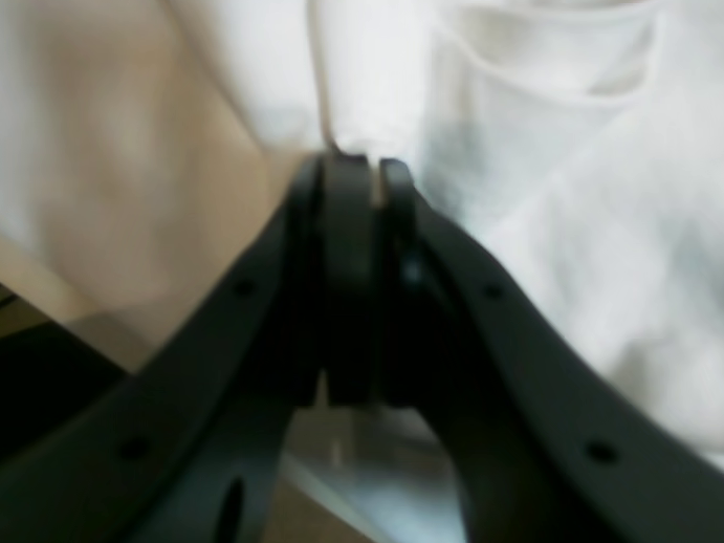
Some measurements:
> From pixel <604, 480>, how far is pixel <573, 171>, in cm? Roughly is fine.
8 centimeters.
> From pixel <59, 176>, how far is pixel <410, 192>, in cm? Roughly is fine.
10 centimeters.
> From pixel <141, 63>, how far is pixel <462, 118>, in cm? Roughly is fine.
8 centimeters.
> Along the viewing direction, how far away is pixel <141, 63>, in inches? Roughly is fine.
5 inches.
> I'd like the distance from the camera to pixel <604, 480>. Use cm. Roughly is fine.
5 centimeters.
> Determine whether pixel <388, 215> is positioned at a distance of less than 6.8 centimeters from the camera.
No.
